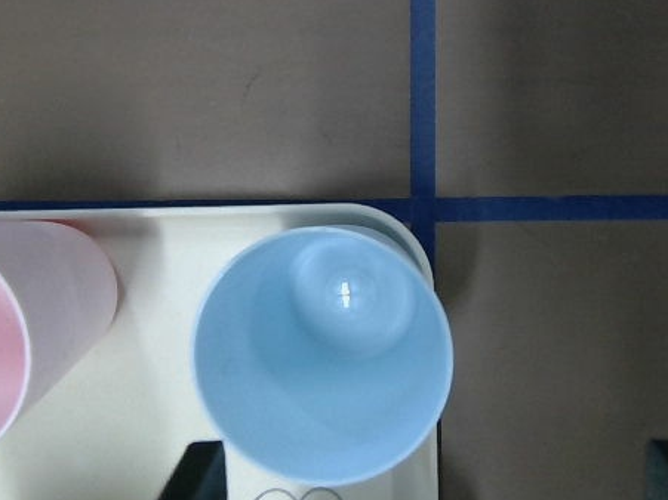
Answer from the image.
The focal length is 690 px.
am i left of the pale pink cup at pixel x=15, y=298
Nope.
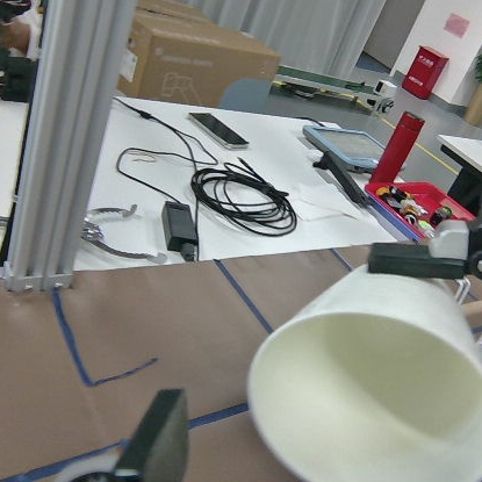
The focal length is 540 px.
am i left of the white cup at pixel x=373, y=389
Yep.
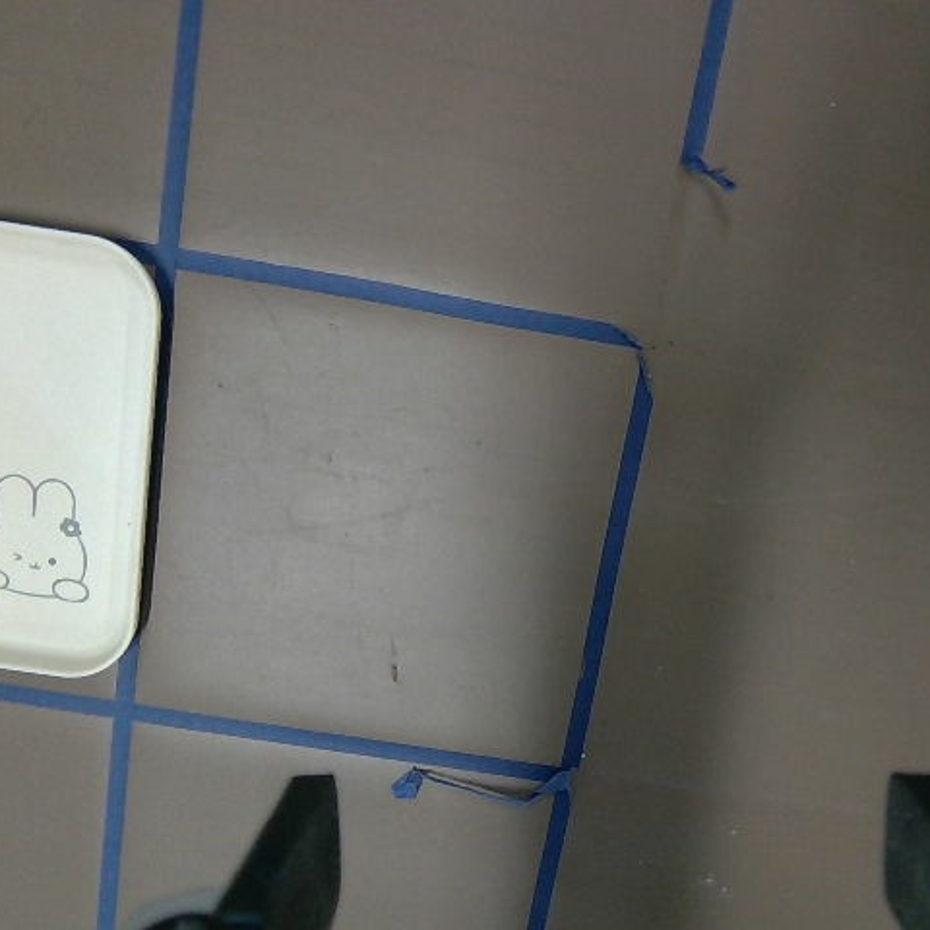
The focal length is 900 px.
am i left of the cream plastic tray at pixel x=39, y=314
Nope.
